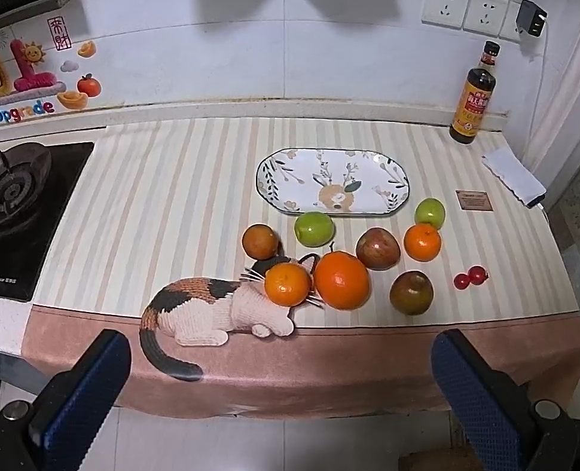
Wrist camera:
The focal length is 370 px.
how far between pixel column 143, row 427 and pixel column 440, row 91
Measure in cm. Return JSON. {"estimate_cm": 132.9}
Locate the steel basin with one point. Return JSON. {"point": null}
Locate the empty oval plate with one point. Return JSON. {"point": [277, 177]}
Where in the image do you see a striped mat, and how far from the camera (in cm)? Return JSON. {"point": [170, 189], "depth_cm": 65.5}
